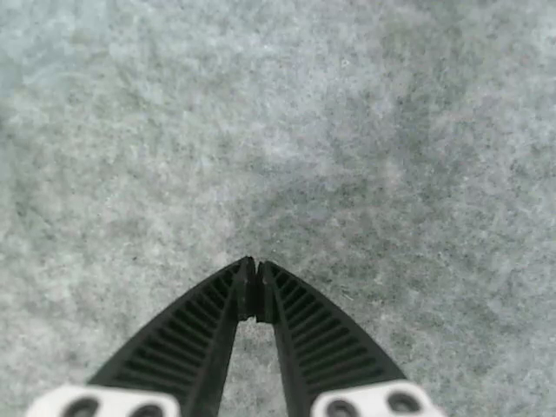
Q: Is the point at (387, 347) less than 0.065 m out from the lens?
A: no
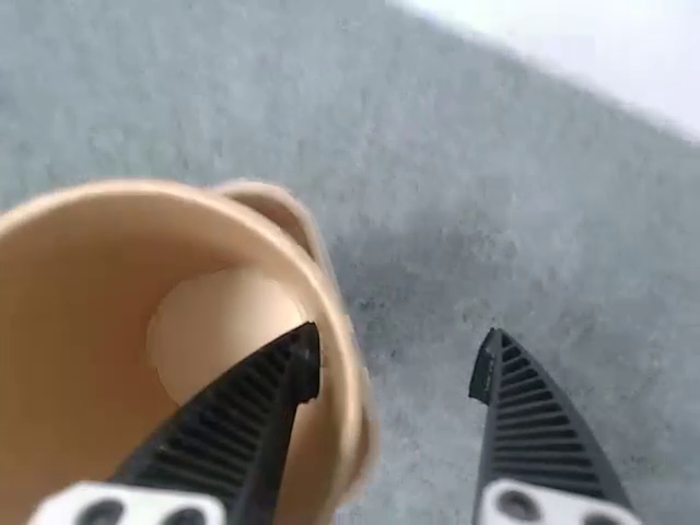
Q: Is the point at (165, 333) less than 0.095 m out from the lens?
A: no
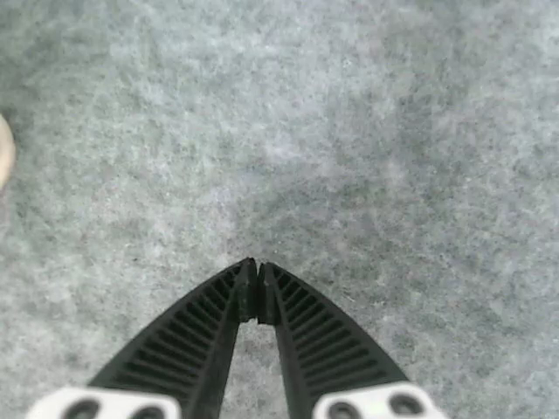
Q: Is the point at (258, 184) less than 0.06 m out from the lens?
A: no
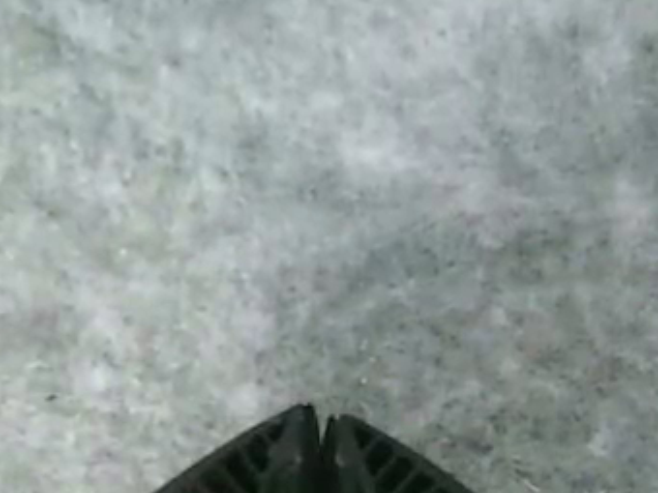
Q: Is the point at (600, 219) less than 0.1 m out from the lens?
A: no
